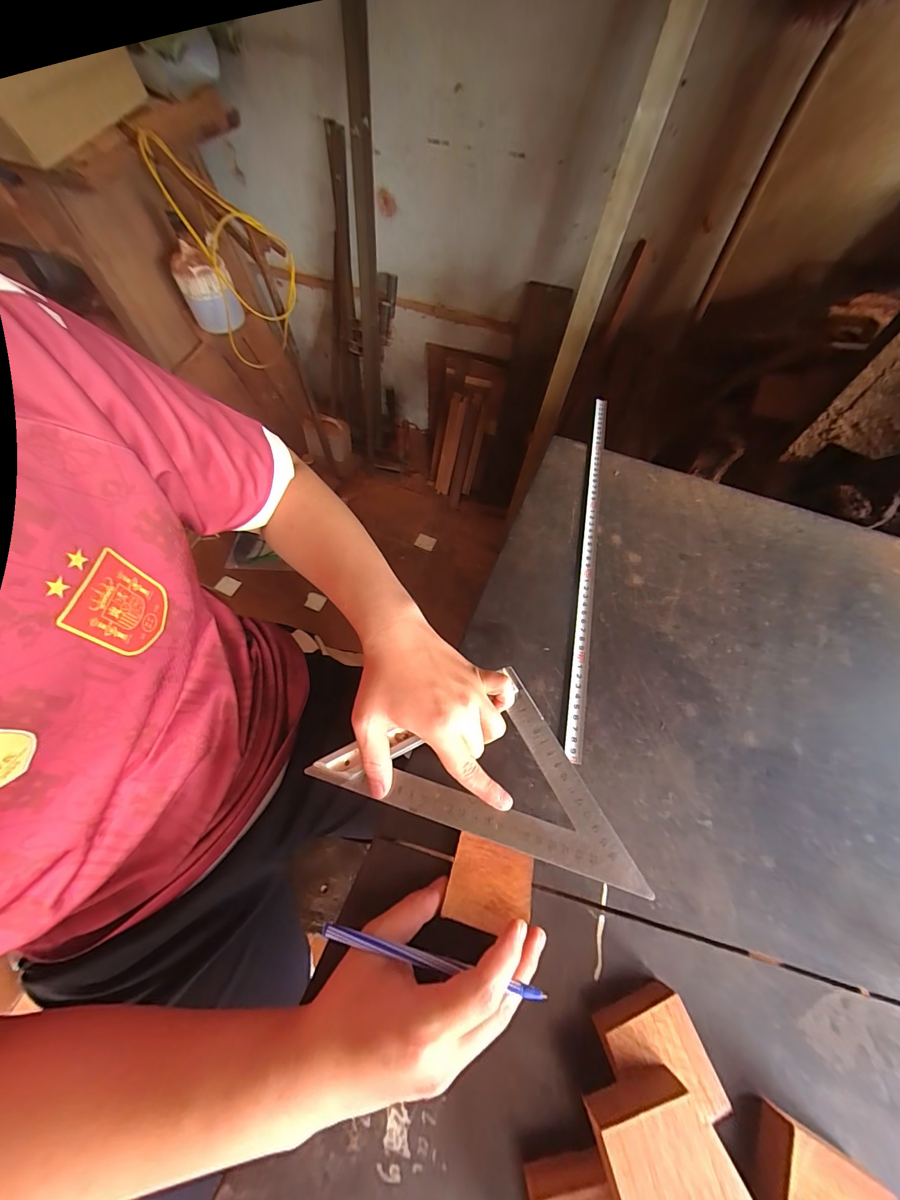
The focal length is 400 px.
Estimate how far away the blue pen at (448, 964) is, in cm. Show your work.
Opposite edges: (321, 930), (546, 997)
Physical size across the line of sight ≈ 14.6 cm
Size in pixels = √((546 - 321)² + (997 - 930)²) = 235 px
Distance = focal length × physical size / size in pixels = 400 × 14.6 / 235 = 24.9 cm
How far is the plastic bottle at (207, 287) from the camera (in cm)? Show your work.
Opposite edges: (180, 238), (229, 333)
Physical size across the line of sight ≈ 29.5 cm
Size in pixels = √((229 - 180)² + (333 - 238)²) = 107 px
Distance = focal length × physical size / size in pixels = 400 × 29.5 / 107 = 110.3 cm
